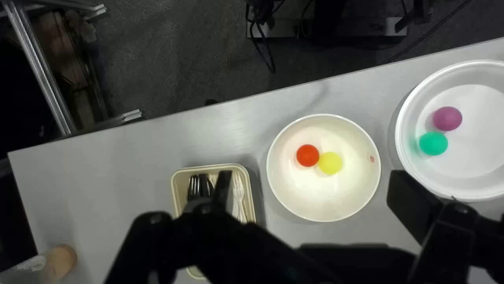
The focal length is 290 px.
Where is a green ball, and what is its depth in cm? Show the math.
Pixel: (433, 143)
Endpoints: (433, 131), (433, 155)
Span in pixels = 155 - 131 = 24 px
Physical span ≈ 3.8 cm
Depth = focal length · physical span / span in pixels = 290 · 3.8 / 24 = 45.9 cm
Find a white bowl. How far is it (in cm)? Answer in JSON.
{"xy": [323, 197], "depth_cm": 51.7}
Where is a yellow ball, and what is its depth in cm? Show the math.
Pixel: (329, 164)
Endpoints: (322, 154), (338, 171)
Span in pixels = √((338 - 322)² + (171 - 154)²) = 23 px
Physical span ≈ 3.9 cm
Depth = focal length · physical span / span in pixels = 290 · 3.9 / 23 = 49.2 cm
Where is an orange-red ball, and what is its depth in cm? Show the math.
Pixel: (307, 154)
Endpoints: (302, 145), (312, 165)
Span in pixels = √((312 - 302)² + (165 - 145)²) = 22 px
Physical span ≈ 3.9 cm
Depth = focal length · physical span / span in pixels = 290 · 3.9 / 22 = 51.4 cm
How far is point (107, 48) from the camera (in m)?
1.462
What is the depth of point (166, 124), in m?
0.587
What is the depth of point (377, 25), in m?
1.133
